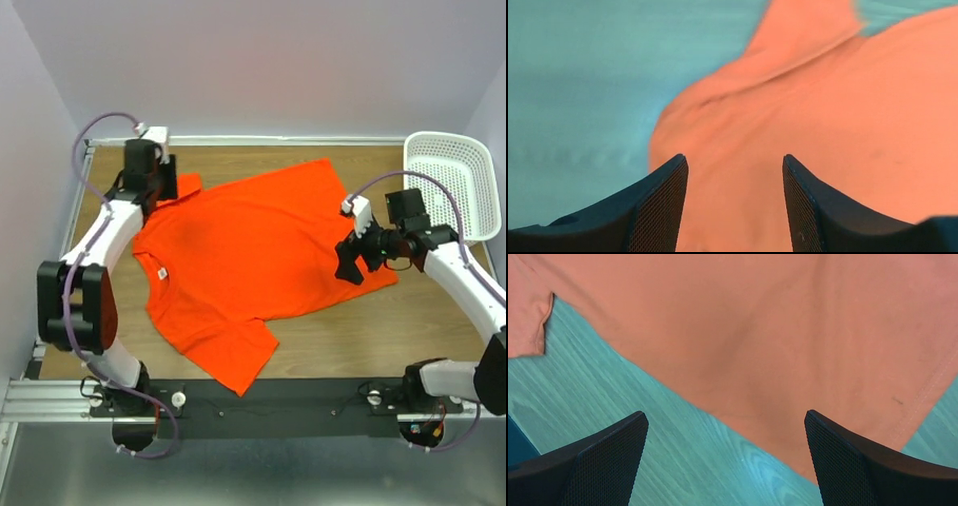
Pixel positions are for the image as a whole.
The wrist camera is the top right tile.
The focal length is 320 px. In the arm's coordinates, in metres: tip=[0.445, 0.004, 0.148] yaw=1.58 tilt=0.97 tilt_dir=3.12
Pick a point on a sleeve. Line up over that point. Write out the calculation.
Sleeve: at (817, 5)
Where the gripper would land: (733, 153)
Error right in the image ≈ 0.076 m
Error up in the image ≈ 0.132 m
Image right, in the arm's axes = (cos(yaw), sin(yaw)) = (cos(1.58), sin(1.58)) = (-0.009, 1.000)
Image up, in the arm's axes = (-sin(yaw), cos(yaw)) = (-1.000, -0.009)
Move = error right × image right + error up × image up = 0.076 × (-0.009, 1.000) + 0.132 × (-1.000, -0.009) = (-0.133, 0.075) m
Target = tip + move = (0.445, 0.004) + (-0.133, 0.075) = (0.312, 0.079) m
Distance to move = √((-0.133)² + 0.075²) = 0.153 m
Lined up already (within 0.02 m)? 0.153 ≥ 0.02, so no
